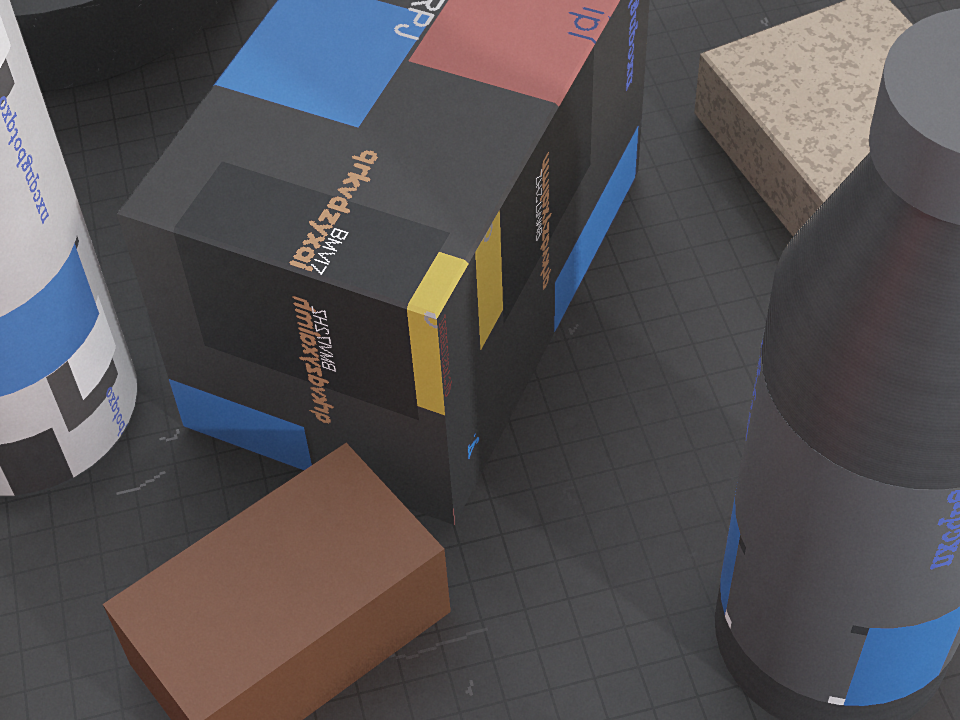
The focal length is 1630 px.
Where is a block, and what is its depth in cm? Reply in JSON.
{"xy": [285, 599], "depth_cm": 32.5}
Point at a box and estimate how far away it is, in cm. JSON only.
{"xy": [387, 225], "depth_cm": 31.8}
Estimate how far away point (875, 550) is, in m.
0.27
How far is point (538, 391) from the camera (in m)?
0.39
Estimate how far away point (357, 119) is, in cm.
33.6
